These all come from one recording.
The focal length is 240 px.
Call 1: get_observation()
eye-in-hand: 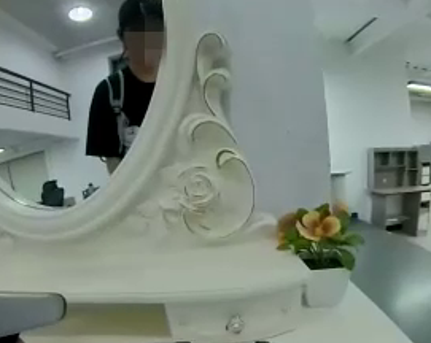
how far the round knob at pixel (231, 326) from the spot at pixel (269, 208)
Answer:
20.5 cm.
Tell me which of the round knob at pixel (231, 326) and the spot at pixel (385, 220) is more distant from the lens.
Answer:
The spot at pixel (385, 220).
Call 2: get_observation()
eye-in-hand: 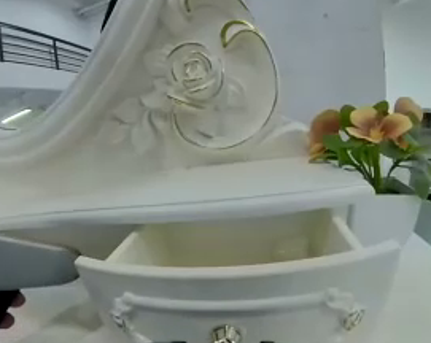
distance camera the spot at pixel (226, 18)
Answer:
23.7 cm.
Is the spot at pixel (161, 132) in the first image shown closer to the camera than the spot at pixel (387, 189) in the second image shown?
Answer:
No.
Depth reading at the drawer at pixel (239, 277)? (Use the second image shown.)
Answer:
9.5 cm.
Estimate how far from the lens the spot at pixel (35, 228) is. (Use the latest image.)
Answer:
18.5 cm.
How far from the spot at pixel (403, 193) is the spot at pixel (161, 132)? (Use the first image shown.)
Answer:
381.6 cm.
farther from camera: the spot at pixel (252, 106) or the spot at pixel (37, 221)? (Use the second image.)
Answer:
The spot at pixel (252, 106).
